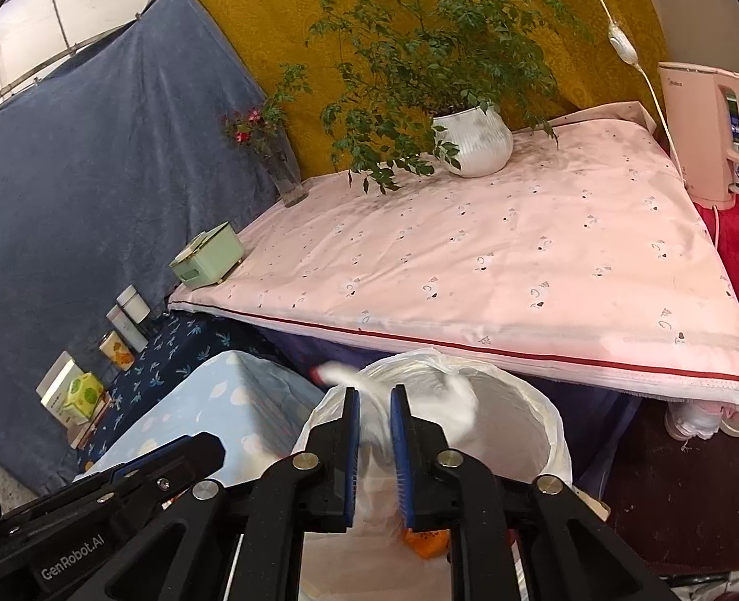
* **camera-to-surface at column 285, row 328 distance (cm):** 48.8
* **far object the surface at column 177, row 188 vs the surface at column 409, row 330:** surface at column 177, row 188
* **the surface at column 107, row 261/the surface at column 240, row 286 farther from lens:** surface at column 107, row 261
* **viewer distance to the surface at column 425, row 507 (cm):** 6.4
